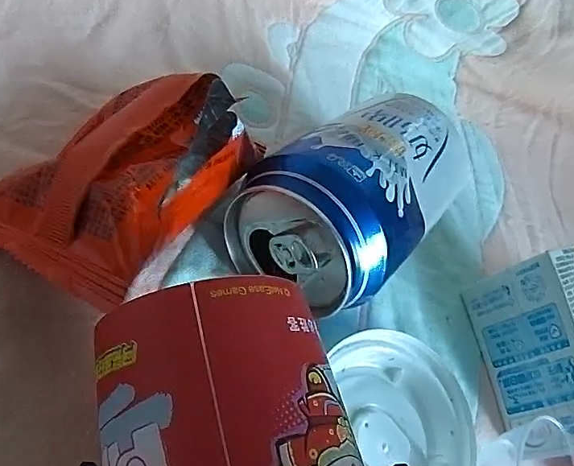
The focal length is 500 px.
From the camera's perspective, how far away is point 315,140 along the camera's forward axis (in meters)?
0.18

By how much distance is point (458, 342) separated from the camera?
253 mm

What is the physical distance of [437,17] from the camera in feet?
1.13

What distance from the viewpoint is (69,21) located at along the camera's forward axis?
213 millimetres

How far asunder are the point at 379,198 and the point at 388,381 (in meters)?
0.09

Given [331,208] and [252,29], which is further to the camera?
[252,29]

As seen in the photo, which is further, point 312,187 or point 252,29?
point 252,29

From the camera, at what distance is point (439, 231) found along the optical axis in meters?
0.29

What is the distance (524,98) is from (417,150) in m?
0.27

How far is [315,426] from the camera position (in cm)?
9.9

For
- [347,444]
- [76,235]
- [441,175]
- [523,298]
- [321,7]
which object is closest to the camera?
[347,444]

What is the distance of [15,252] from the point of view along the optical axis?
0.14 m

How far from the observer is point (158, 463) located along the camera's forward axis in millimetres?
89

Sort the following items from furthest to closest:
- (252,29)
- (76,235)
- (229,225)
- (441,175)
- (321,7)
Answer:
(321,7)
(252,29)
(441,175)
(229,225)
(76,235)

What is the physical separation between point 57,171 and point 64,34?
0.376 ft

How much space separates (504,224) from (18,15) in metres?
0.33

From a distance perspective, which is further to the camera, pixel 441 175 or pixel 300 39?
pixel 300 39

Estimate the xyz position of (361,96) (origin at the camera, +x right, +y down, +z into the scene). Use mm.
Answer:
(47, -88, 308)

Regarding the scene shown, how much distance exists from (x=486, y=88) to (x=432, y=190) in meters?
0.24

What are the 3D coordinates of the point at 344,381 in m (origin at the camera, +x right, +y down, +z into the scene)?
(0.025, 0.061, 0.201)

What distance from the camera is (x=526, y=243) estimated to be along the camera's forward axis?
348 mm

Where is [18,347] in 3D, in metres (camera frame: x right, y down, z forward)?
(-0.085, 0.033, 0.139)

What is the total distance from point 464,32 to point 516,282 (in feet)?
0.70
